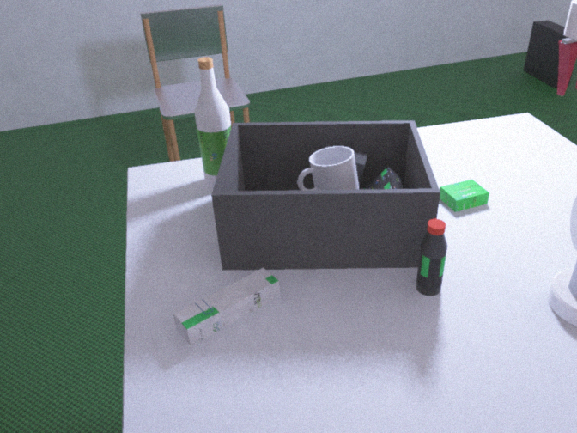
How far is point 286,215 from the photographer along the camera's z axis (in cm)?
96.9

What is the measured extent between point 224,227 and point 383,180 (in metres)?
0.360

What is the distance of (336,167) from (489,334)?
0.411 metres

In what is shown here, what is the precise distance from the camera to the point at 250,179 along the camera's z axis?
126.6 cm

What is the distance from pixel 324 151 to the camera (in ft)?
3.650

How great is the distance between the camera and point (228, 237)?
1.003 meters

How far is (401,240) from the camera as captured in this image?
39.00 inches

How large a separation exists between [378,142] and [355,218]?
0.296 metres

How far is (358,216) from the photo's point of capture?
965 millimetres

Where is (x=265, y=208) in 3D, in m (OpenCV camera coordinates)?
(-0.040, -0.014, 0.963)

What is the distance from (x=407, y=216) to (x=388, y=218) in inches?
1.34

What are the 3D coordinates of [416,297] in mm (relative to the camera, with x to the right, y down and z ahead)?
(230, 146, 958)

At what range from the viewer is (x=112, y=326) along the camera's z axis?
7.023 ft

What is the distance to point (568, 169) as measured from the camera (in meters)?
1.307

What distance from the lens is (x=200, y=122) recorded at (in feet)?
3.950

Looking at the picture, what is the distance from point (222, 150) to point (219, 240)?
303mm

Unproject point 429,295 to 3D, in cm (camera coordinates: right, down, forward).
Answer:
(25.4, 14.1, 95.8)
